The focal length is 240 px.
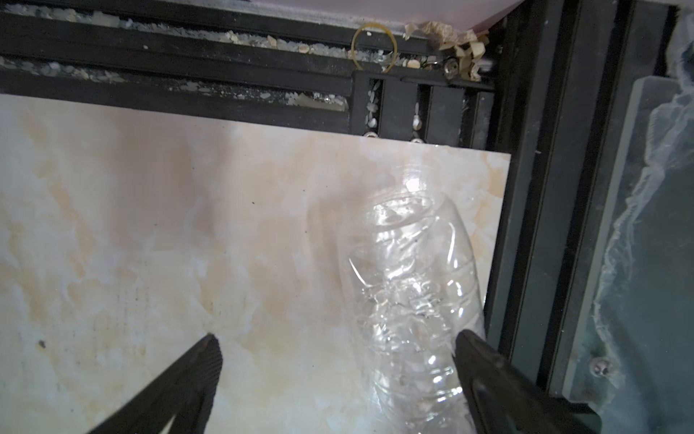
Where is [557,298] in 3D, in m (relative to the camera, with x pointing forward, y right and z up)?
(0.147, 0.133, -0.052)

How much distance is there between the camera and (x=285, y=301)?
14.1 centimetres

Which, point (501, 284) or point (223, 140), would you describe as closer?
point (223, 140)

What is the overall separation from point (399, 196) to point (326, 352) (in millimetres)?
97

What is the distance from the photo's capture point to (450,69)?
6.77 inches

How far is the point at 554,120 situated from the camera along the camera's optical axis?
133 mm

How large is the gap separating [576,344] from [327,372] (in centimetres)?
15.5

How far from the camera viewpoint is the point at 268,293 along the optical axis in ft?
0.46

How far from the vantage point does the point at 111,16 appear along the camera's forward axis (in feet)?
0.52

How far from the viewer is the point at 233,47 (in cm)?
16.2

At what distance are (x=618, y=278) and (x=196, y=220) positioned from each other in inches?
9.73

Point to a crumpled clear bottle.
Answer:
(413, 281)

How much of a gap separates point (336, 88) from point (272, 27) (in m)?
0.07

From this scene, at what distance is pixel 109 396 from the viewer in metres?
0.14

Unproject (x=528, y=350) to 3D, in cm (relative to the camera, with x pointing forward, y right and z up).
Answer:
(15.0, 11.9, -8.4)

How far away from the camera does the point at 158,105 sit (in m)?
0.14
